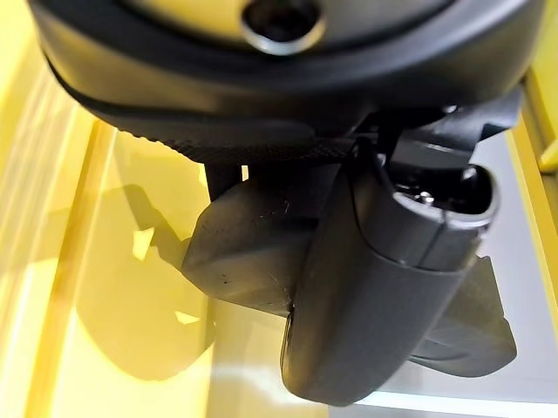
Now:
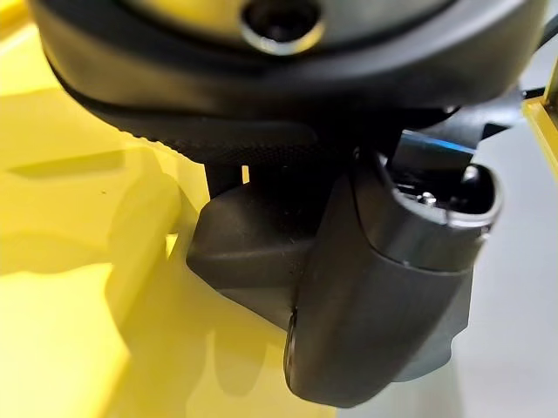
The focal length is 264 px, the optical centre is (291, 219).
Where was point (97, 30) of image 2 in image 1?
on the gripper
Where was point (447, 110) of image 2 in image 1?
on the gripper
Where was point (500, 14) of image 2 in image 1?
on the gripper
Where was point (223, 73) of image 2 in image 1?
on the gripper
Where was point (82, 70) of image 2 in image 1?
on the gripper
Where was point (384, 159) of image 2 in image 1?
on the gripper
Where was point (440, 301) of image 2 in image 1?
on the gripper
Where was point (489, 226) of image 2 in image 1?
on the gripper
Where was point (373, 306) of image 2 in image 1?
on the gripper
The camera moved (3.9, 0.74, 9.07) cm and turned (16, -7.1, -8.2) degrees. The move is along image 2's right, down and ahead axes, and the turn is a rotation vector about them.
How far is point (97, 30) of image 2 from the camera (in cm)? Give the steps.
In image 1: it moves with the camera, so can't triangulate
Depth by eye ≈ 4.5 cm
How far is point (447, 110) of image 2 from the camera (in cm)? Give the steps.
In image 1: it moves with the camera, so can't triangulate
Depth by eye ≈ 5.1 cm
